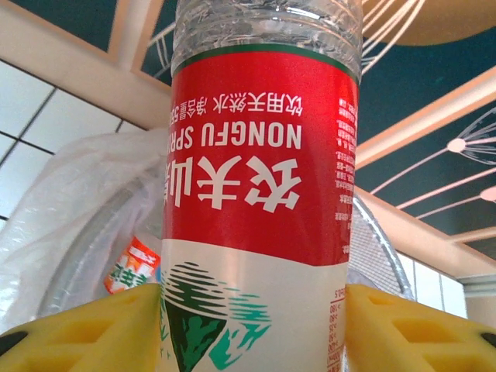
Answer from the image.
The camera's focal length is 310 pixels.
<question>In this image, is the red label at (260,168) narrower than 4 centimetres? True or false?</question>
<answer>False.</answer>
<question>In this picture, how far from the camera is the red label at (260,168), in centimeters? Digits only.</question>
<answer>7.4</answer>
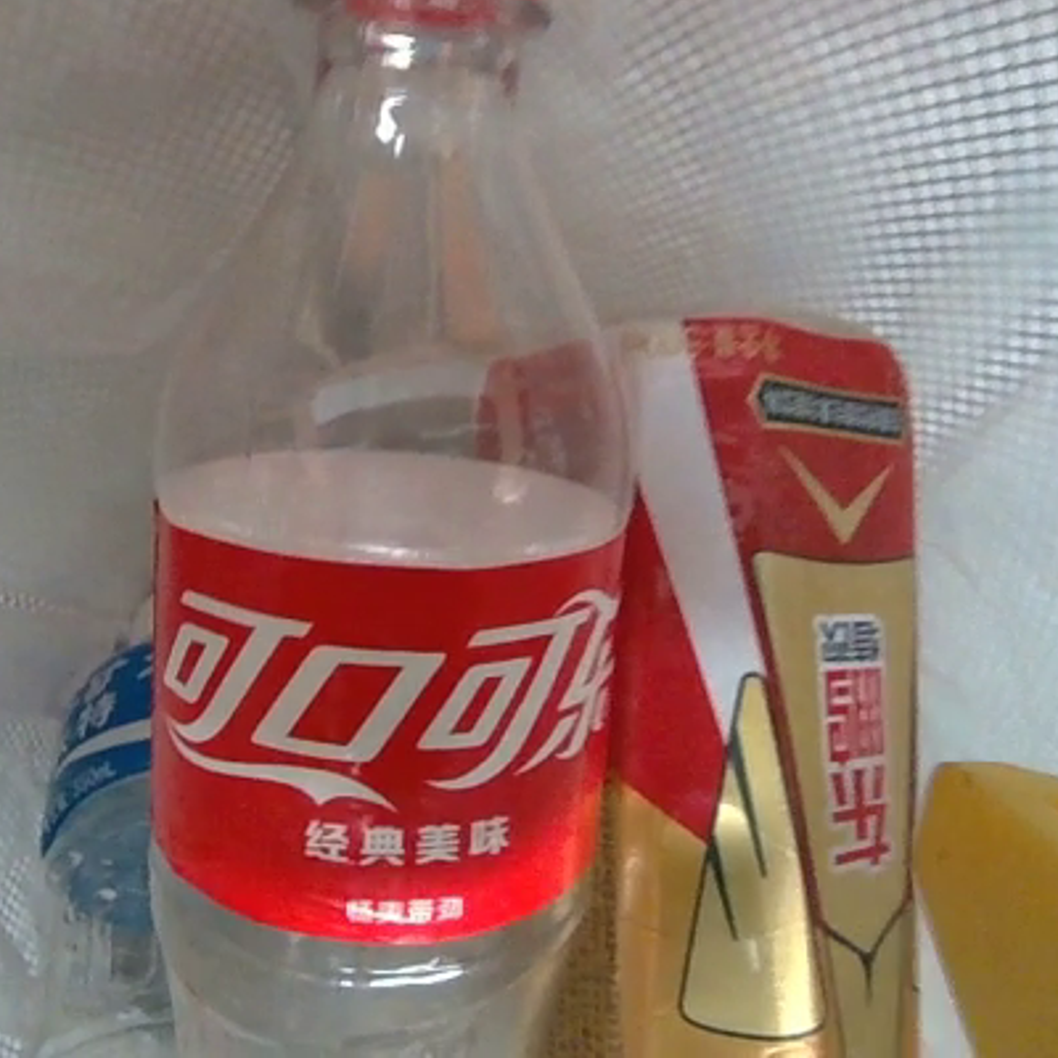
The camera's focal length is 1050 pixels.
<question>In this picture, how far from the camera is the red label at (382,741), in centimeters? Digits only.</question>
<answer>11.2</answer>
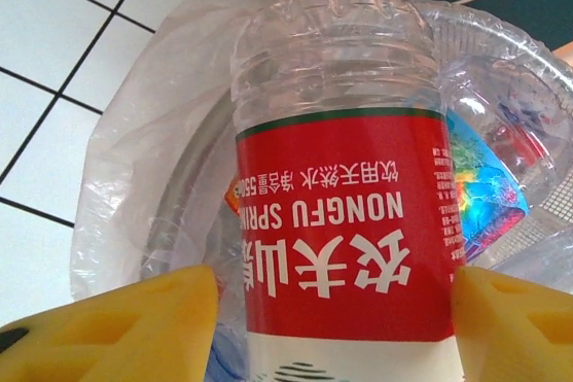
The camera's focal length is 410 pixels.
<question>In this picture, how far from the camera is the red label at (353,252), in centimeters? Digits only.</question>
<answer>9.1</answer>
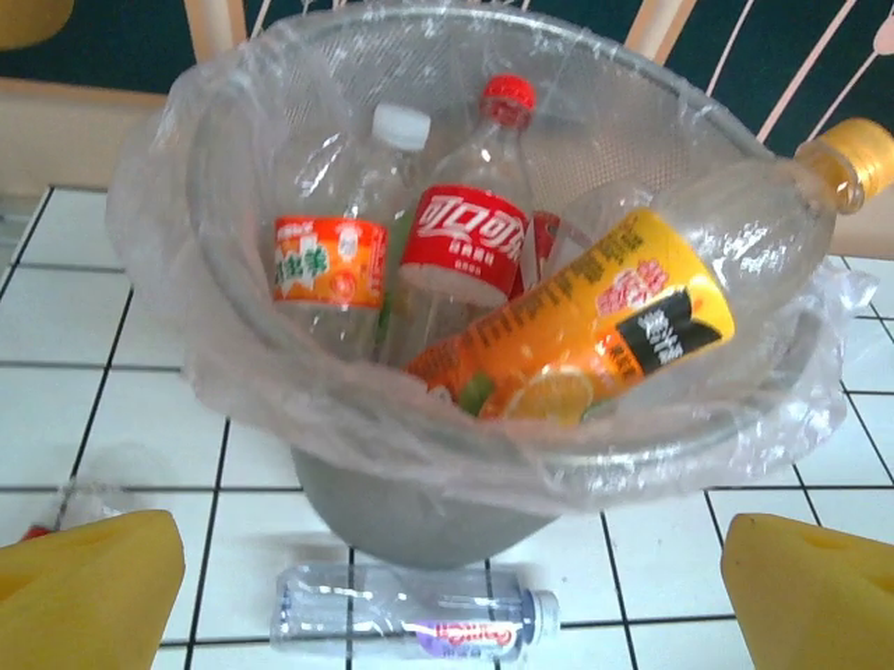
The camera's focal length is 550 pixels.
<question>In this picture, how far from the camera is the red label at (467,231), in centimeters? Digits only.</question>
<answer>27.7</answer>
